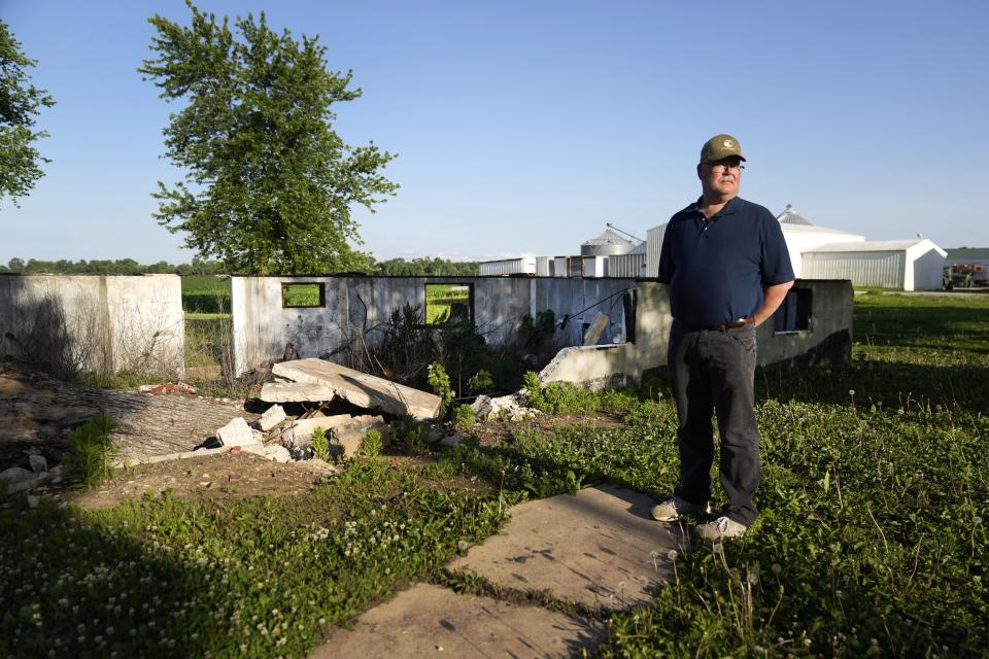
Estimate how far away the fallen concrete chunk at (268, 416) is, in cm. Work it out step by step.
Edge pixels: (257, 429), (283, 407)
True size ≈ 35.2 cm
Size in the image = √((283 - 257)² + (429 - 407)²) = 34 px
Focal length ≈ 640 px
Depth = focal length · true size / size in the image = 640 · 35.2 / 34 = 662.6 cm
